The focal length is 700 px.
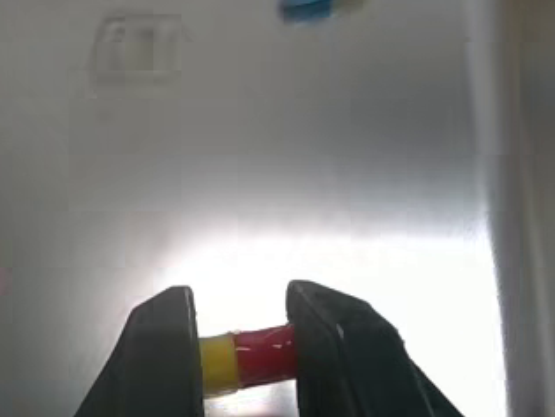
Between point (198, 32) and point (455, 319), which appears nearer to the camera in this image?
point (455, 319)

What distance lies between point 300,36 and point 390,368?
101 mm

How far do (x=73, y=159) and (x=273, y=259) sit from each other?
0.161ft

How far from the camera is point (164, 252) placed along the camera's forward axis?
0.135 metres

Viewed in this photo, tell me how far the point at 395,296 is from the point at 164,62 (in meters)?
0.073

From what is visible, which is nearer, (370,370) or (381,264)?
(370,370)

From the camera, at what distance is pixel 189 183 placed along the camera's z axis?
142 mm

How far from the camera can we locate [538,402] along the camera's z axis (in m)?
0.116

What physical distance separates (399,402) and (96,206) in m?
0.088

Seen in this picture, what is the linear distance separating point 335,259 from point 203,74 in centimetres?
5.2

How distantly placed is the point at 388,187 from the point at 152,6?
72 mm

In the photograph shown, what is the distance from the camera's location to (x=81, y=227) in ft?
0.453

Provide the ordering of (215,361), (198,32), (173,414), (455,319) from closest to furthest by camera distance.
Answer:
(173,414) → (215,361) → (455,319) → (198,32)

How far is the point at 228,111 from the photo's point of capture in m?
0.150

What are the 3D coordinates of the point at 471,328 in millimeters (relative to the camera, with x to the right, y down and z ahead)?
(34, 21, 126)

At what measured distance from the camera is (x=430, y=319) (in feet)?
0.418

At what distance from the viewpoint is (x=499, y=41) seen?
0.495 feet

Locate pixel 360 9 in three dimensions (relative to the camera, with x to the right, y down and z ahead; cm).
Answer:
(1.8, -4.4, 16.2)

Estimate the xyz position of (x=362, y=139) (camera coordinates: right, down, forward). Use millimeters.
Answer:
(17, -14, 146)

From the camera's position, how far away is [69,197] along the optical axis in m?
0.141

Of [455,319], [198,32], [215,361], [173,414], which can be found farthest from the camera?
[198,32]

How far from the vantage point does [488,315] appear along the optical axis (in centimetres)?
12.7
